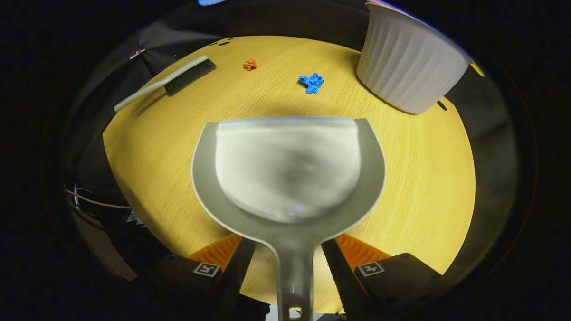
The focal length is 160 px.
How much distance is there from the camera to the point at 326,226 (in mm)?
131

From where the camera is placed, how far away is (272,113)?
0.221 metres

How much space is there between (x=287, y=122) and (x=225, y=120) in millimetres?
108

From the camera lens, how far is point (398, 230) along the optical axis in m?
0.139

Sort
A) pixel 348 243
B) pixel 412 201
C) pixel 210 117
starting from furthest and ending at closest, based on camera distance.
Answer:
pixel 210 117, pixel 412 201, pixel 348 243

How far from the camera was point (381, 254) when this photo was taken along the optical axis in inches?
3.00

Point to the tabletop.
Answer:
(420, 182)

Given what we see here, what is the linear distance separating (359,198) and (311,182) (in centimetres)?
5.7

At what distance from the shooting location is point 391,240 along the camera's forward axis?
13.4cm

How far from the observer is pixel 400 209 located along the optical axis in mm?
151

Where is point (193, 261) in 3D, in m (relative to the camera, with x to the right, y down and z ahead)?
(-0.062, 0.074, 0.065)

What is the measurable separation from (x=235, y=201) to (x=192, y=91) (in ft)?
0.988

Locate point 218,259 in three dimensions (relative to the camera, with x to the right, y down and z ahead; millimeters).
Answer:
(-50, 82, 80)

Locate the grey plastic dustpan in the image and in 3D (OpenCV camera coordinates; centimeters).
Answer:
(287, 170), at (0.2, 1.3, 17.2)

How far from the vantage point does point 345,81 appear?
261 millimetres

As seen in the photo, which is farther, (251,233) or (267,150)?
(267,150)

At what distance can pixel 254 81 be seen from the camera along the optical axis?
0.263 meters

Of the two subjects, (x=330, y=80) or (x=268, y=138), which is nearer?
(x=268, y=138)

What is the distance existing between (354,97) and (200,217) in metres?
0.325
